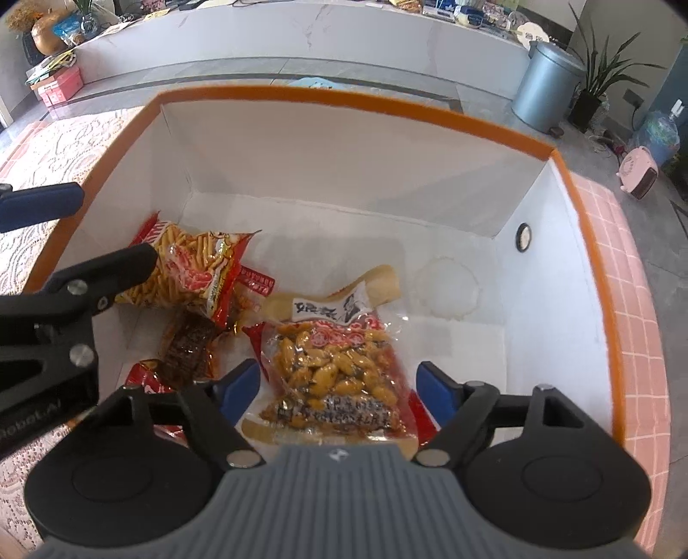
**Could you estimate how far the point at (293, 135) is from the camera? Answer in cm. Return JSON.**
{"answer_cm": 20.4}

**The point at (497, 57) and the point at (351, 518): which one is nearer to the camera? Return JSON.**
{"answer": "point at (351, 518)"}

**Find the distance between the point at (506, 306) and the camera. Answer in cm. Return JSON.**
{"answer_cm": 23.6}

**From where the camera is, is the point at (441, 360) the more distant one compared to the point at (390, 208)? Return JSON.**
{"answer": false}

**I want to know how far the point at (390, 208) is from the point at (351, 518). Answer in cm. Return JSON.**
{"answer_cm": 24.5}

**Quick check: how far is the point at (441, 360) from the point at (497, 57)? Answer in cm. Return JSON.**
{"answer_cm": 149.9}

